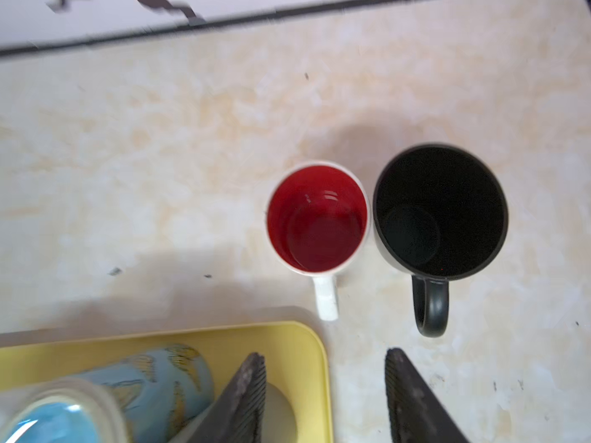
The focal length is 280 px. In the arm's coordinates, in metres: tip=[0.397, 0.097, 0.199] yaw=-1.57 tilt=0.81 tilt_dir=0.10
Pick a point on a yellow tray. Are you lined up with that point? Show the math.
Yellow tray: at (299, 365)
Going straight down, the gripper lands at: (340, 329)
Error right in the picture ~ -0.037 m
Error up in the picture ~ -0.028 m
Picture right, in the arm's axes = (cos(yaw), sin(yaw)) = (cos(-1.57), sin(-1.57)) = (0.001, -1.000)
Picture up, in the arm's axes = (-sin(yaw), cos(yaw)) = (1.000, 0.001)
Move = error right * picture right + error up * picture up = -0.037 * (0.001, -1.000) + (-0.028) * (1.000, 0.001) = (-0.028, 0.037) m
New position = tip + move = (0.397, 0.097) + (-0.028, 0.037) = (0.369, 0.134) m
Distance to move = sqrt((-0.028)**2 + 0.037**2) = 0.046 m
Lined up (within 0.02 m)? 0.046 >= 0.02, so no
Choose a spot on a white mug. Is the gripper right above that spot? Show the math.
White mug: at (316, 216)
Going straight down, the gripper lands at: (340, 329)
Error right in the picture ~ -0.022 m
Error up in the picture ~ 0.103 m
Picture right, in the arm's axes = (cos(yaw), sin(yaw)) = (cos(-1.57), sin(-1.57)) = (0.001, -1.000)
Picture up, in the arm's axes = (-sin(yaw), cos(yaw)) = (1.000, 0.001)
Move = error right * picture right + error up * picture up = -0.022 * (0.001, -1.000) + 0.103 * (1.000, 0.001) = (0.103, 0.022) m
New position = tip + move = (0.397, 0.097) + (0.103, 0.022) = (0.500, 0.119) m
Distance to move = sqrt(0.103**2 + 0.022**2) = 0.105 m
Lined up (within 0.02 m)? 0.105 >= 0.02, so no
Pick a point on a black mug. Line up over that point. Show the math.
Black mug: at (440, 212)
Going straight down, the gripper lands at: (340, 329)
Error right in the picture ~ 0.098 m
Error up in the picture ~ 0.098 m
Picture right, in the arm's axes = (cos(yaw), sin(yaw)) = (cos(-1.57), sin(-1.57)) = (0.001, -1.000)
Picture up, in the arm's axes = (-sin(yaw), cos(yaw)) = (1.000, 0.001)
Move = error right * picture right + error up * picture up = 0.098 * (0.001, -1.000) + 0.098 * (1.000, 0.001) = (0.098, -0.098) m
New position = tip + move = (0.397, 0.097) + (0.098, -0.098) = (0.495, -0.001) m
Distance to move = sqrt(0.098**2 + (-0.098)**2) = 0.139 m
Lined up already (within 0.02 m)? 0.139 >= 0.02, so no
